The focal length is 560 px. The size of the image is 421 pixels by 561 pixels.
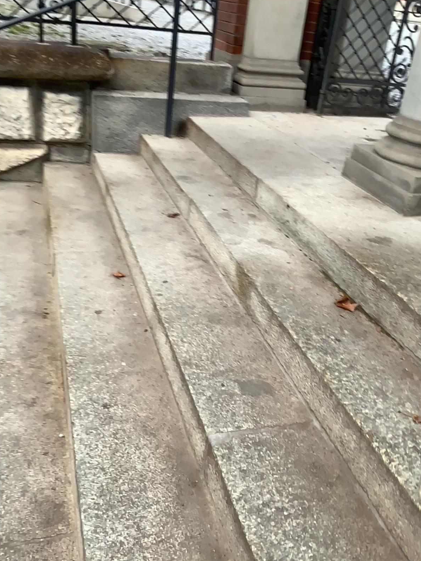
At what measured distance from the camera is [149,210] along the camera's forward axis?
296cm

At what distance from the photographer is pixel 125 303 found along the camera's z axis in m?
2.36

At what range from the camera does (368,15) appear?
14.0ft

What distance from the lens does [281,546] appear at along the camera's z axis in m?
1.24

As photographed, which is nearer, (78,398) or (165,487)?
(165,487)

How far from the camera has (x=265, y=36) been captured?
4132 mm

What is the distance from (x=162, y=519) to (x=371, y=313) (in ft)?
3.03

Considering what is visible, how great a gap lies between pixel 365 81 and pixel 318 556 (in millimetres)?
4060

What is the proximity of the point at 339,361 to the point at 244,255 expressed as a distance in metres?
0.72

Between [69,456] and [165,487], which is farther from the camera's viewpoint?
[69,456]

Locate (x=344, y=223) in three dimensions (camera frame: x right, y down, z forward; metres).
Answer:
(0.55, -0.23, 2.28)

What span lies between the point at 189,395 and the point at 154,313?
48 cm

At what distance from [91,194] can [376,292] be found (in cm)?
212

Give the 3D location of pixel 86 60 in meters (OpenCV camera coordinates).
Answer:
(-0.82, -1.45, 3.65)

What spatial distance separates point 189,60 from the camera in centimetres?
416

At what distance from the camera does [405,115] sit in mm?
2465

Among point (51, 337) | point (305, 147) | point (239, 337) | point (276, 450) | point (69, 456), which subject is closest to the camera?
point (276, 450)

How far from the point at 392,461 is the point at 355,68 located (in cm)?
382

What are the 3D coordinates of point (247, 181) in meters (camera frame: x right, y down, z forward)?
(0.19, -0.52, 2.93)

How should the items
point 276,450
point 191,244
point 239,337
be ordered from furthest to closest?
point 191,244 > point 239,337 > point 276,450

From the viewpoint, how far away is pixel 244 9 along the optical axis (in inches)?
162

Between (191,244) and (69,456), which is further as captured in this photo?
(191,244)

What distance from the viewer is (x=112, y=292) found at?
2.42 meters
